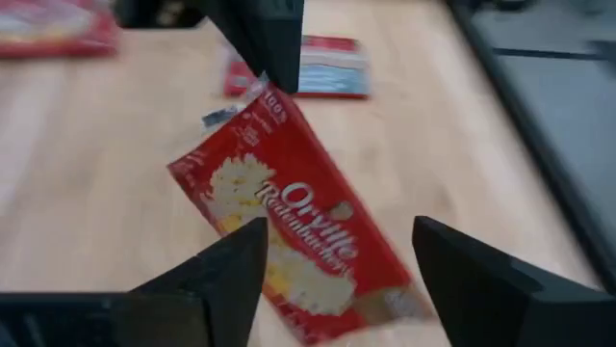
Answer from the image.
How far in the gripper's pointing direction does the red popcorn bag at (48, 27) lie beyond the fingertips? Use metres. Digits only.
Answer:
0.263
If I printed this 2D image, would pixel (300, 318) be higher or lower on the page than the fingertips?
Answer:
lower
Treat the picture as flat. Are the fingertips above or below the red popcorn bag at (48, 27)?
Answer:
below
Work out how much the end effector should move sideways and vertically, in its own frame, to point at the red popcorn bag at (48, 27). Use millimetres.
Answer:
284 left; 86 up
